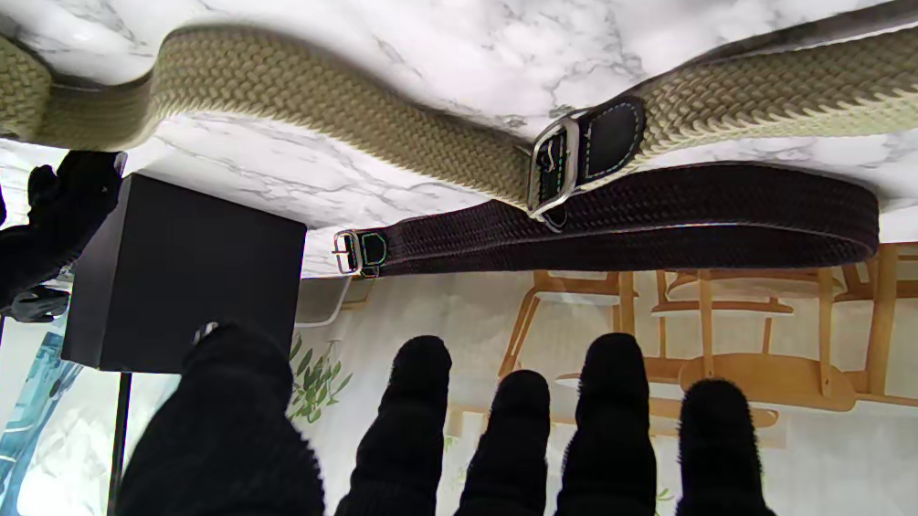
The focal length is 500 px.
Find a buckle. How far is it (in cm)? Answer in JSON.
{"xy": [558, 142], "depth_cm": 23.7}
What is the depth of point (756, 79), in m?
0.169
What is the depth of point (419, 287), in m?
0.850
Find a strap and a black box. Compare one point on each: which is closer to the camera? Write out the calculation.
Strap: pixel (737, 215), depth ≈ 26.0 cm
Black box: pixel (189, 263), depth ≈ 39.9 cm
Comparison: 26.0 < 39.9
Closer: strap
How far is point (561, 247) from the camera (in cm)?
41.0
